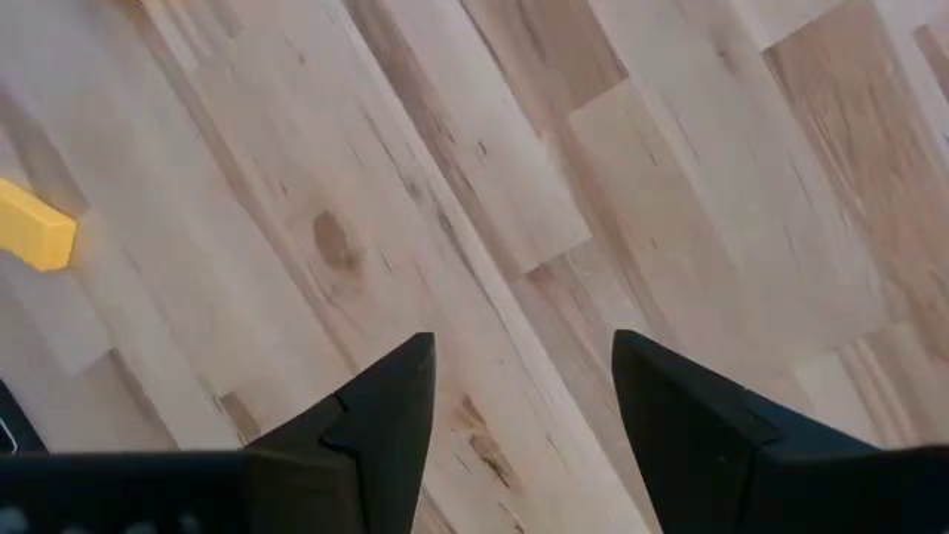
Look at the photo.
what depth is the yellow cube near <37, 230> at
A rough figure will do. Reply in plain English.
Answer:
Close to 255 mm.
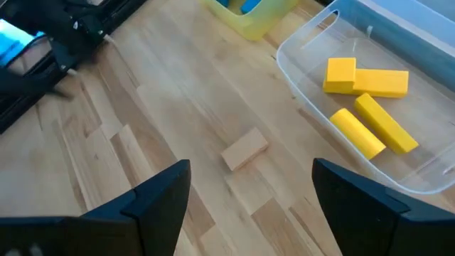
what depth is the yellow bin near <253, 23> at
A rough figure will do. Reply in plain English.
Answer:
Close to 334 mm.
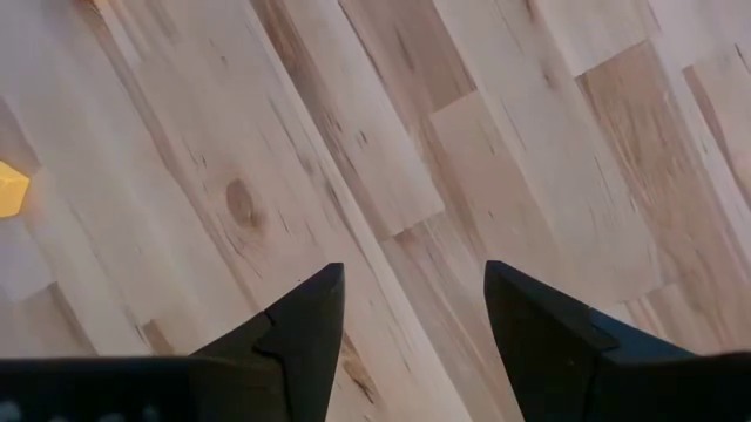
what depth is the yellow cube near <14, 182> at
A rough figure will do. Reply in plain English.
Answer:
Close to 250 mm.
